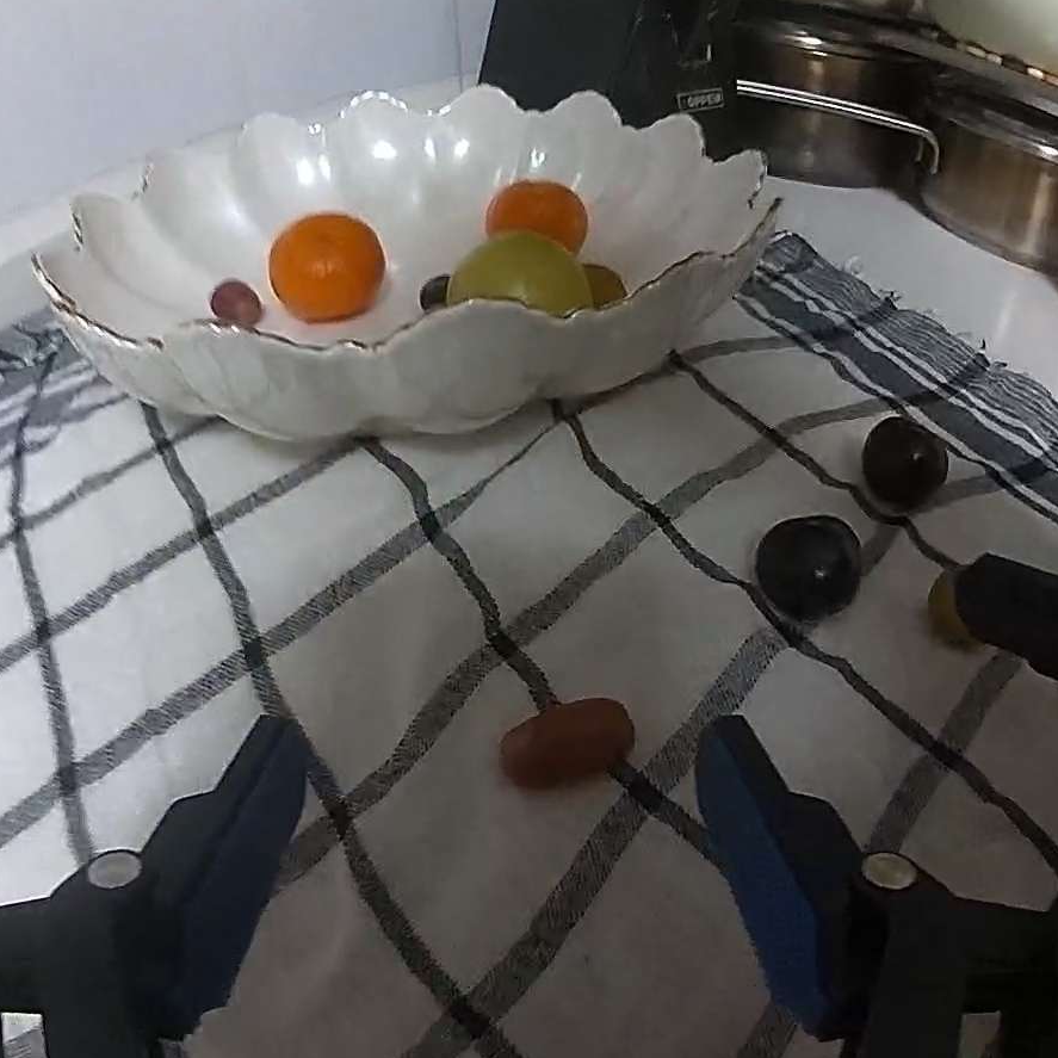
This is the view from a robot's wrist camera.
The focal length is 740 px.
Someone sees this photo reflected in a mirror. Which half, left or right, should they look at to find the part of the grey checked cloth located at (14, 612)? Return JSON. Answer: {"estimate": "right"}
Which side edge of the image is the grey checked cloth located at (14, 612) not close to, right or left? Return JSON. Answer: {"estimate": "right"}
